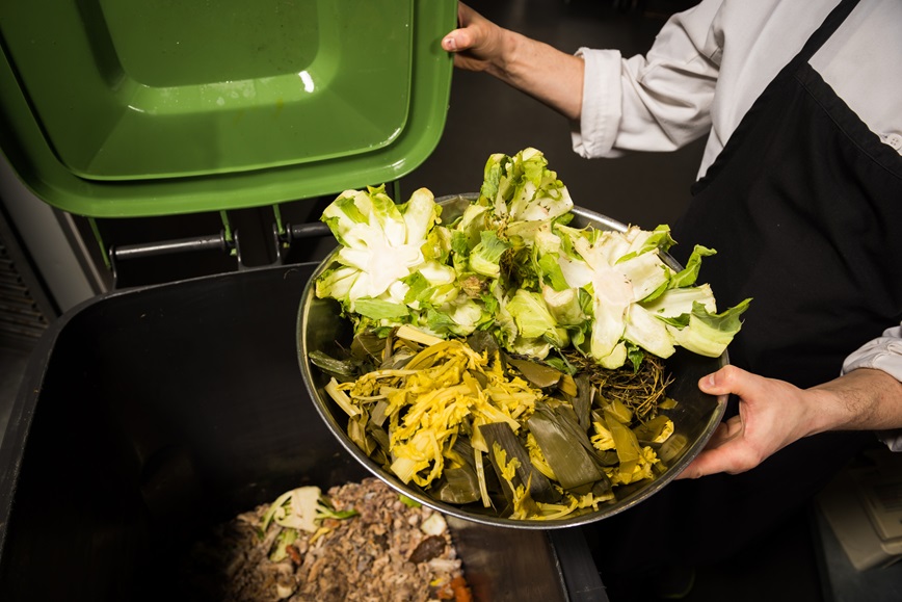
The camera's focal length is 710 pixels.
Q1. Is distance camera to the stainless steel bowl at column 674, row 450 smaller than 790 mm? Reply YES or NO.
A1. YES

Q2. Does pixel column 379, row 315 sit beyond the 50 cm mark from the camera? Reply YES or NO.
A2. YES

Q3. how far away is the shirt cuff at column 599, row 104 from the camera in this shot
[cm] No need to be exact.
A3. approx. 88 cm

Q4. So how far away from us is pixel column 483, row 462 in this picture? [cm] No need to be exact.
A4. approx. 60 cm

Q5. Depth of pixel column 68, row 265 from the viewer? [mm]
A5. approx. 1104 mm

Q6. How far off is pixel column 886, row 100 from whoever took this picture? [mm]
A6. approx. 679 mm

